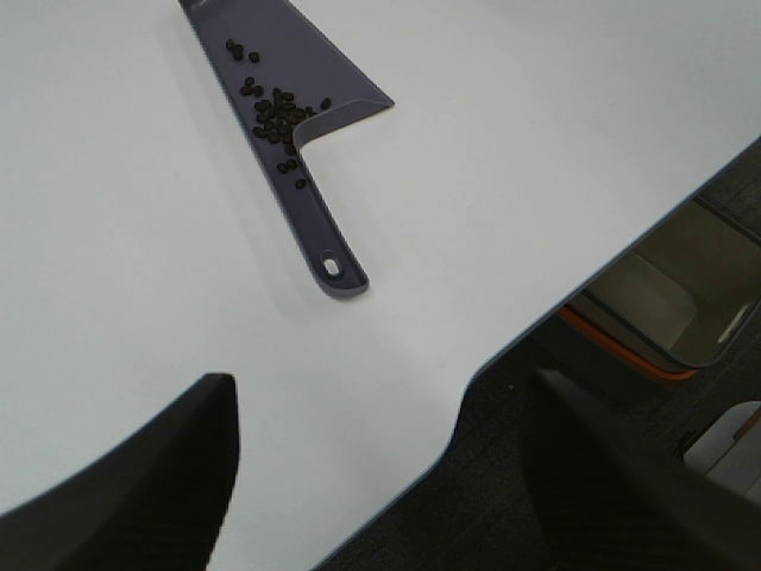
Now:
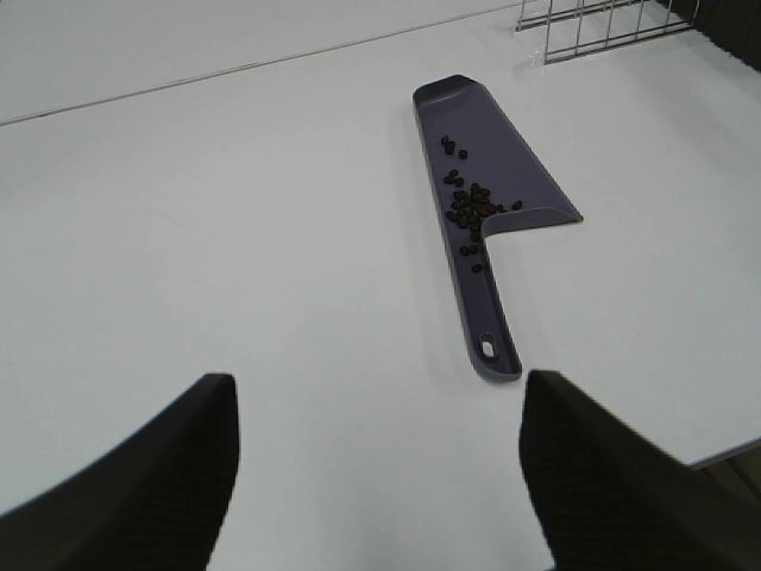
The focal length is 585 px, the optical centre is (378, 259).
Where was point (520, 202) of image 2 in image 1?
[328, 100]
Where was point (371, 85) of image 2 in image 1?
out of view
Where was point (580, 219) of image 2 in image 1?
[392, 104]
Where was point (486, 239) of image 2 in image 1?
[302, 149]
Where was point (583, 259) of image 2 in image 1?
[403, 147]
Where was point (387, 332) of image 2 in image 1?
[220, 279]
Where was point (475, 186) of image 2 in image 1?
[276, 91]
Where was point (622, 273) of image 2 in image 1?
[442, 151]
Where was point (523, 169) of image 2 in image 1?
[322, 61]
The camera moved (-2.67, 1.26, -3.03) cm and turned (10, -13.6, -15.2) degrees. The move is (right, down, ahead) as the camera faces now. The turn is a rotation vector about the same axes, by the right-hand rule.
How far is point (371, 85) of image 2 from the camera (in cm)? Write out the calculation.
In image 1: out of view, so can't triangulate
Estimated depth: about 65.6 cm
